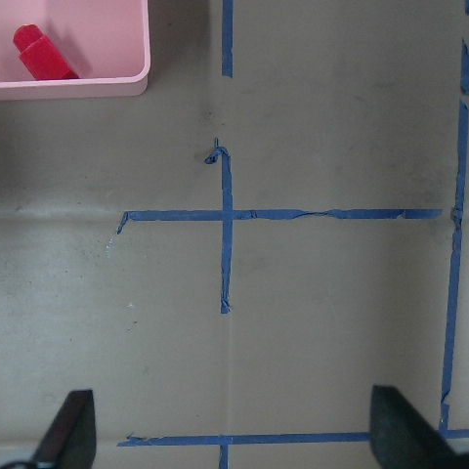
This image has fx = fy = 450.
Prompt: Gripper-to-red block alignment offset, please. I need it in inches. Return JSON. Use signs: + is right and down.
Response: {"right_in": -5.9, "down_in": -7.3}

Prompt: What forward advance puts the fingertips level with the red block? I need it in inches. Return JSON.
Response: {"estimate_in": 10.4}

